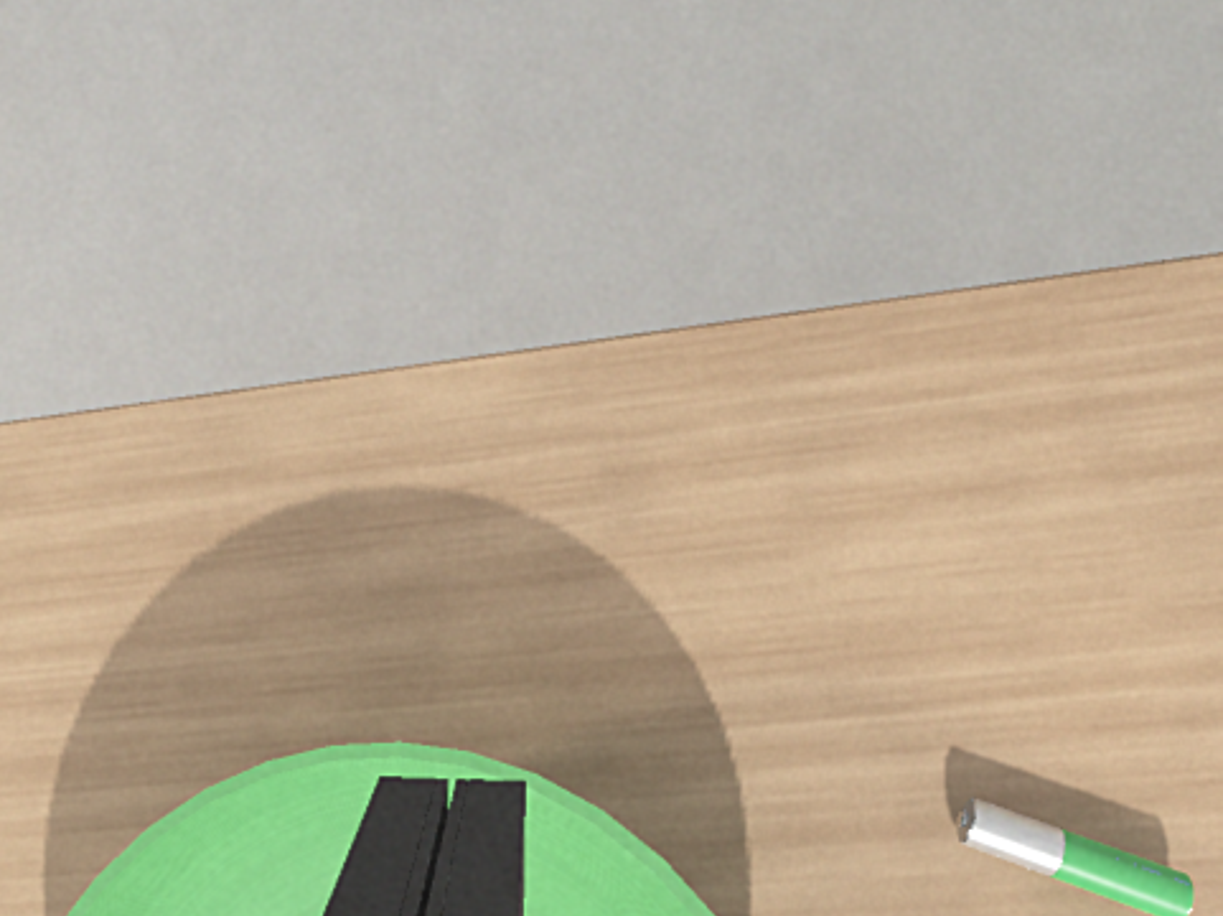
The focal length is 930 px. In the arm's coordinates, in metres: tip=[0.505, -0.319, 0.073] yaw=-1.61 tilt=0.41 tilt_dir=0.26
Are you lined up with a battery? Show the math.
Battery: pixel (1076, 861)
Where the gripper would land: (551, 807)
Error right in the picture ≈ 0.109 m
Error up in the picture ≈ -0.009 m
Picture right, in the arm's axes = (cos(yaw), sin(yaw)) = (cos(-1.61), sin(-1.61)) = (-0.039, -0.999)
Picture up, in the arm's axes = (-sin(yaw), cos(yaw)) = (0.999, -0.039)
Move = error right · picture right + error up · picture up = 0.109 · (-0.039, -0.999) + (-0.009) · (0.999, -0.039) = (-0.013, -0.109) m
Goal = tip + move = (0.505, -0.319) + (-0.013, -0.109) = (0.492, -0.428) m
Distance to move = √((-0.013)² + (-0.109)²) = 0.110 m
Lined up (within 0.02 m)? 0.110 ≥ 0.02, so no
